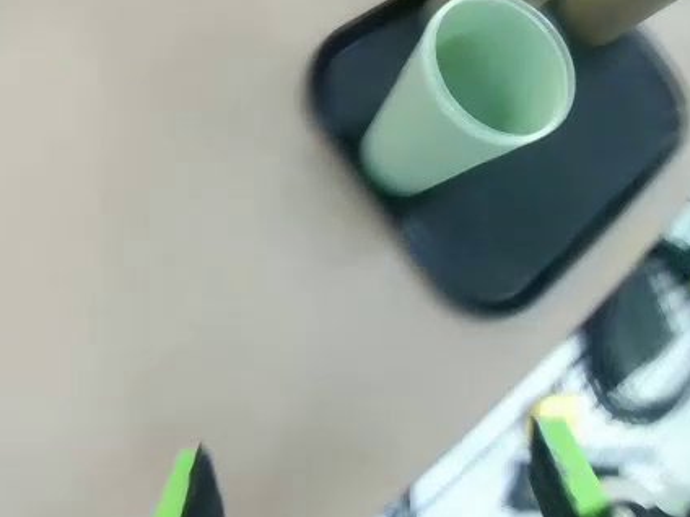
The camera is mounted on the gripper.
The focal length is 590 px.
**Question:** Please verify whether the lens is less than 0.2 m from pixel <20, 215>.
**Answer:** No

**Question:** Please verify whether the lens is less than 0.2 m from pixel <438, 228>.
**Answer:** No

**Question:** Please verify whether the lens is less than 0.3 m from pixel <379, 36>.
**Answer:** No

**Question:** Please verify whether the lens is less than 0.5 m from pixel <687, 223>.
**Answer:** No

